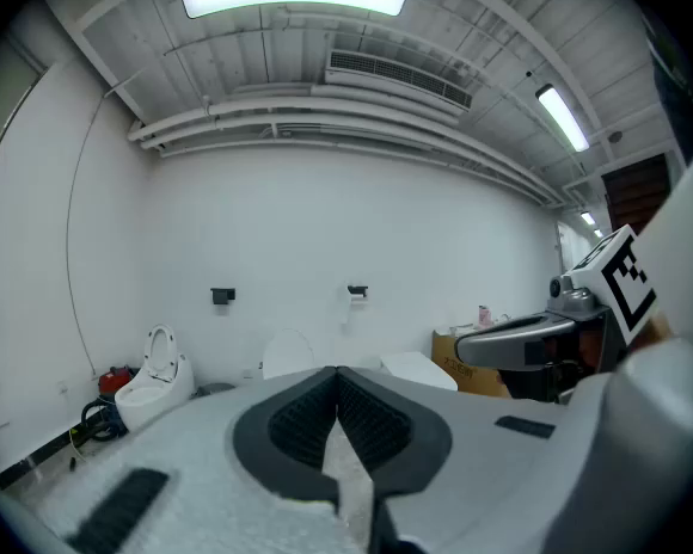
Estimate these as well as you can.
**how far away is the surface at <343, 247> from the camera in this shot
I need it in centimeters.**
The surface at <343, 247> sits 158.7 centimeters from the camera.

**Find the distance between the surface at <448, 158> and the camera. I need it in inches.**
The surface at <448, 158> has a depth from the camera of 72.9 inches.

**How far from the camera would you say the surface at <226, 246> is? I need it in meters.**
From where the picture was taken, the surface at <226, 246> is about 1.369 meters away.

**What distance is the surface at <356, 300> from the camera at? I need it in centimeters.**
The estimated depth of the surface at <356, 300> from the camera is 152.9 centimeters.

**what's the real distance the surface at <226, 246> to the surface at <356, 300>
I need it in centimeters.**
The vector from the surface at <226, 246> to the surface at <356, 300> has a length of 123.1 centimeters.

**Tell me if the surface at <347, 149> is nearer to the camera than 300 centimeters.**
Yes.

